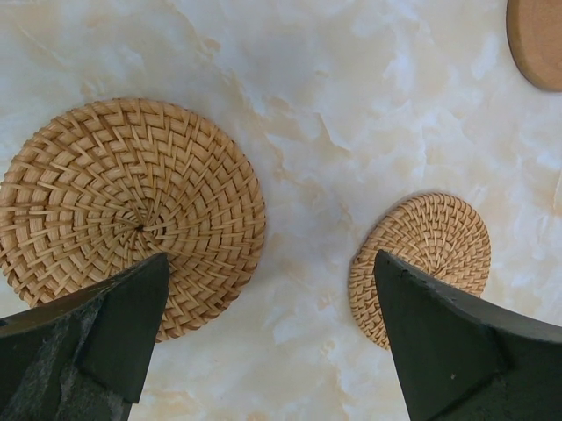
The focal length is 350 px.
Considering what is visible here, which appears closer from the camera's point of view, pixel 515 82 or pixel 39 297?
pixel 39 297

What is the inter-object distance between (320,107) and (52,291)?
0.469 feet

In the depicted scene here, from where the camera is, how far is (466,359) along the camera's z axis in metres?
0.077

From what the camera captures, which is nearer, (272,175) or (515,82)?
(272,175)

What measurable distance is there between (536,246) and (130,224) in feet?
0.856

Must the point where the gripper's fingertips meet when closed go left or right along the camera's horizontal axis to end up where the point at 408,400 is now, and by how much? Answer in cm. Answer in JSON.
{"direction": "right", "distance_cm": 4.5}

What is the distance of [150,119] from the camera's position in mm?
140

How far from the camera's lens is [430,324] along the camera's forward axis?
95 millimetres

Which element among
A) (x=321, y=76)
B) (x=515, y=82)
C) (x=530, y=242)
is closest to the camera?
(x=321, y=76)

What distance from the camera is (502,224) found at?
223 millimetres

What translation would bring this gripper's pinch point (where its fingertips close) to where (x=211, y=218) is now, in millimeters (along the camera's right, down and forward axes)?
(-28, -18, 6)

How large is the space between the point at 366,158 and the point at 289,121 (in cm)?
4.7

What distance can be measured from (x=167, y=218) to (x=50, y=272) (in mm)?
51

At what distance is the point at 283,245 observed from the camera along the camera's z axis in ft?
0.573

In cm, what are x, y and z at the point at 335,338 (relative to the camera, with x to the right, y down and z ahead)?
(3.1, 7.2, 19.7)

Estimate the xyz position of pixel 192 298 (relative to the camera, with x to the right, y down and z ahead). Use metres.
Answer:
(-0.041, 0.040, 0.160)

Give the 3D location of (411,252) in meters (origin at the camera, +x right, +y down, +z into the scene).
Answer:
(0.074, 0.022, 0.195)

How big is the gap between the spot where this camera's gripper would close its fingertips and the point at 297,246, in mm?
31

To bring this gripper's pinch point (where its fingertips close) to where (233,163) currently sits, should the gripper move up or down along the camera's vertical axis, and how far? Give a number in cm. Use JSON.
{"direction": "up", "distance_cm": 4.3}

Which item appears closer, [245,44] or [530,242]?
[245,44]

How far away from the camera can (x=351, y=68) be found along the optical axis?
16.7 centimetres

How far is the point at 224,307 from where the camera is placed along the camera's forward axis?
0.166m

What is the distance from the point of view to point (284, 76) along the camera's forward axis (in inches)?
6.20

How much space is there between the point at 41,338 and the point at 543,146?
275mm

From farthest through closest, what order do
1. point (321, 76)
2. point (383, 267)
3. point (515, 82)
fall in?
point (515, 82), point (321, 76), point (383, 267)

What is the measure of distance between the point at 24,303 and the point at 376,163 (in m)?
0.175

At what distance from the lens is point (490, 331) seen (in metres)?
0.070
